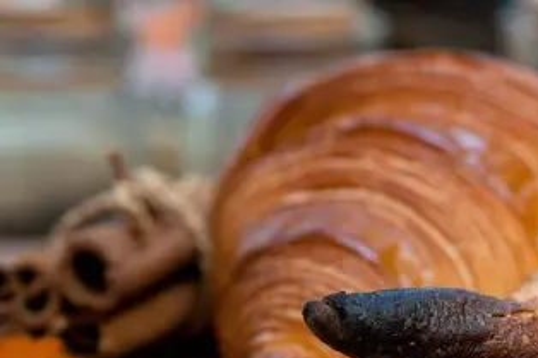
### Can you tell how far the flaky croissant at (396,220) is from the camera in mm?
479

